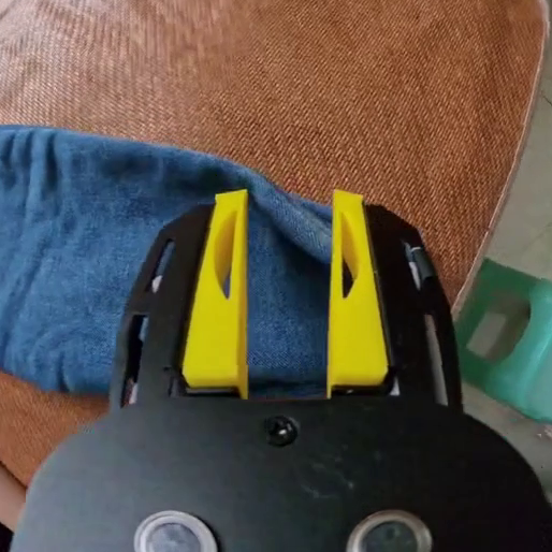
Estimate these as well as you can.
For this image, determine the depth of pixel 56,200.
21.0 cm.

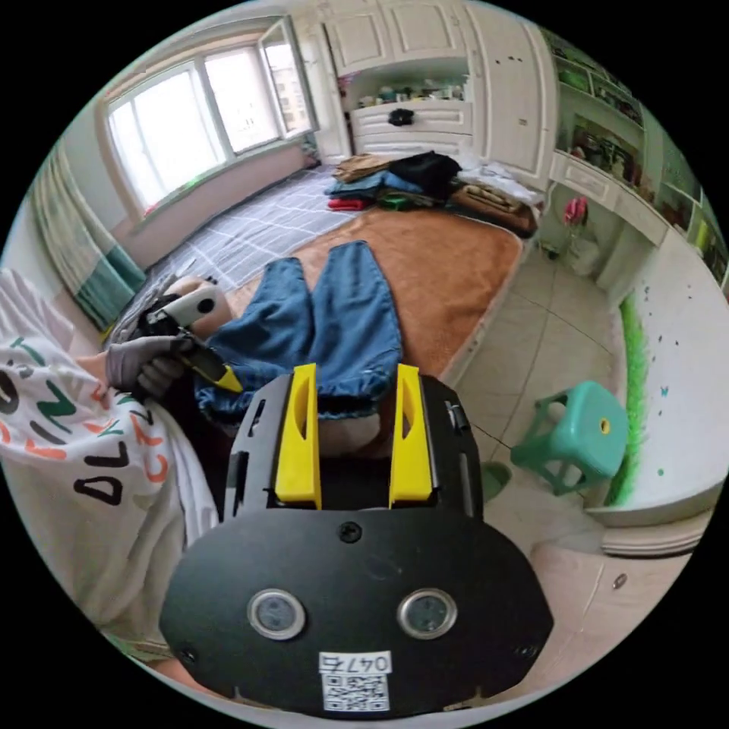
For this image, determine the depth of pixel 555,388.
83.6 cm.

